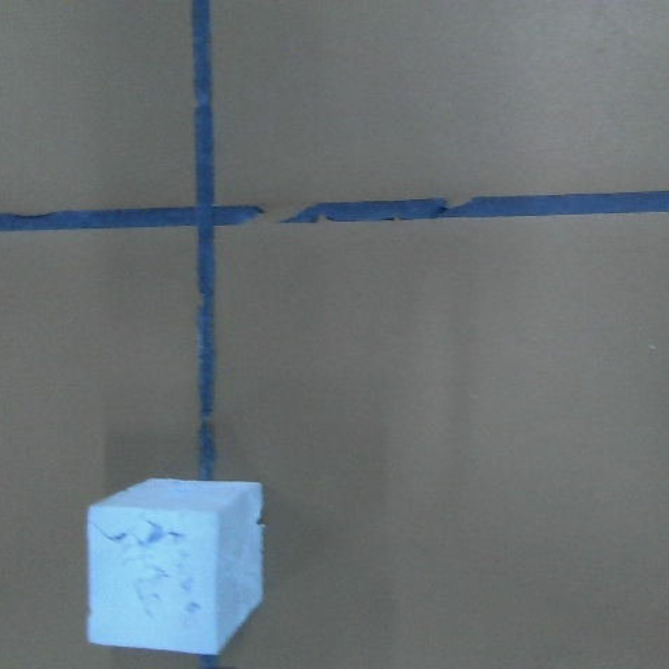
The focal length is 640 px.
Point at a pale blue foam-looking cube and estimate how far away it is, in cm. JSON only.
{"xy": [172, 544], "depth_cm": 25.9}
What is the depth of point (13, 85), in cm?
33.6
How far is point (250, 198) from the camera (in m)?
0.32
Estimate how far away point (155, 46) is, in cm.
32.7
